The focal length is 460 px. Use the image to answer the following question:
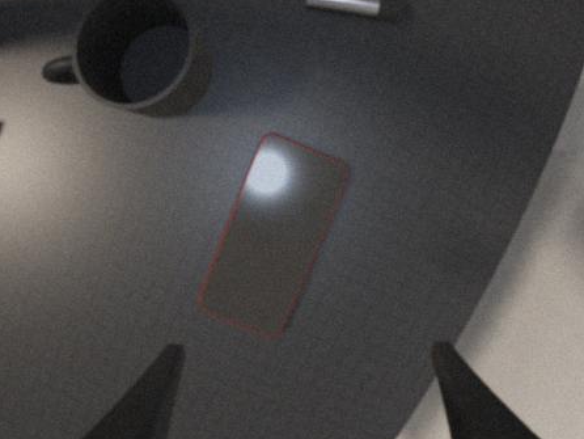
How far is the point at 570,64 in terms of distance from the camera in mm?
338

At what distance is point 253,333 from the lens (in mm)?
357

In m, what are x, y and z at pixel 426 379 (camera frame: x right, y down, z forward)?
(0.118, 0.141, 0.374)

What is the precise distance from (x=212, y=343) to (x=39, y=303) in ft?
0.50

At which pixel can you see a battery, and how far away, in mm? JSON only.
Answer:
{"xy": [352, 3], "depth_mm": 302}

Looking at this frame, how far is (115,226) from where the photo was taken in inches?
13.27

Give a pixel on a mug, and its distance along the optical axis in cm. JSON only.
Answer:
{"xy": [138, 54], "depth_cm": 31.4}

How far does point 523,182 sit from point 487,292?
61.2 cm

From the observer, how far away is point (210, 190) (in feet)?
1.11

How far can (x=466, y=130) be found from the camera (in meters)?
0.34

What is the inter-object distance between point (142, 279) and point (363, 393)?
0.21 metres

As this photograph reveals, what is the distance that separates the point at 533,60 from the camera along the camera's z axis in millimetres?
336

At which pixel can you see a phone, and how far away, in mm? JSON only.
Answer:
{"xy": [273, 235], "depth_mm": 337}

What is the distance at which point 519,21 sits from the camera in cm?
33.0

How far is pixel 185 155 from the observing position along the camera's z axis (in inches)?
13.08

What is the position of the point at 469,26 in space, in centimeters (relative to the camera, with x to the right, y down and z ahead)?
(14.3, -15.6, 32.9)
